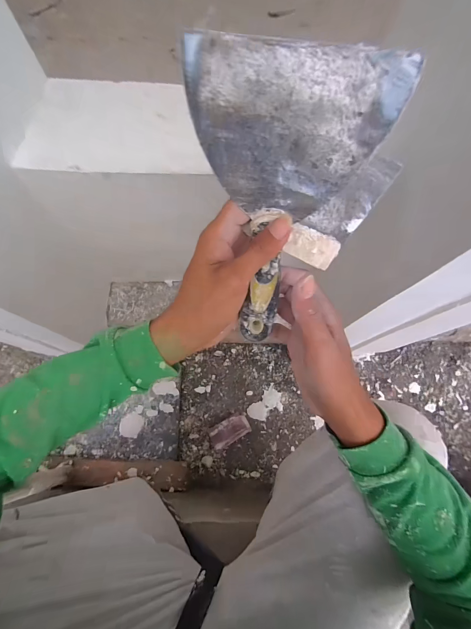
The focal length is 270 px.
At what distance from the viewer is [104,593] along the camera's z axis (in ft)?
0.909

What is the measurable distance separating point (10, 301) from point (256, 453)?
29.72 inches

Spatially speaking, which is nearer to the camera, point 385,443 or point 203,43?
point 203,43

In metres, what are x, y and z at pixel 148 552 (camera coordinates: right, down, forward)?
(-0.101, 0.275, 0.316)

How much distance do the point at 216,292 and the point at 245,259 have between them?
32 millimetres

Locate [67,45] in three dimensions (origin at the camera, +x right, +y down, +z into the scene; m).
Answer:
(-0.630, -1.006, 1.023)

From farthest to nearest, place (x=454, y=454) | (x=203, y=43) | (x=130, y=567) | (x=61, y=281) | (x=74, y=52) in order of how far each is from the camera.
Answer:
(x=74, y=52), (x=454, y=454), (x=61, y=281), (x=130, y=567), (x=203, y=43)

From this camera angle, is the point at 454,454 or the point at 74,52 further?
the point at 74,52

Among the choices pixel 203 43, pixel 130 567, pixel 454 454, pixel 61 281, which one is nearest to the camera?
pixel 203 43

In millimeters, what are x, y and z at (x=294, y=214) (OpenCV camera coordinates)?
(45, -77, 210)

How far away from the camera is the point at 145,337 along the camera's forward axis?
0.710ft

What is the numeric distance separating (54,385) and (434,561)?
13.77 inches

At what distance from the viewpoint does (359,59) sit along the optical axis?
0.165 meters

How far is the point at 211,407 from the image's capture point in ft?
2.954

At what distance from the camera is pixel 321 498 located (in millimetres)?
322

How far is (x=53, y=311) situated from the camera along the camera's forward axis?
0.453 metres

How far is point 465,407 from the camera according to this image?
0.862 m

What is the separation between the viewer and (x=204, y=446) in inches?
34.42

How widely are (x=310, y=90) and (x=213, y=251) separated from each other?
0.119 m

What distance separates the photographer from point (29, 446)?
0.713ft

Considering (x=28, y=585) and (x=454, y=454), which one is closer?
(x=28, y=585)

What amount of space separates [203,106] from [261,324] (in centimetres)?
16.6

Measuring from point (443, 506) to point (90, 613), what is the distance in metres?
0.342
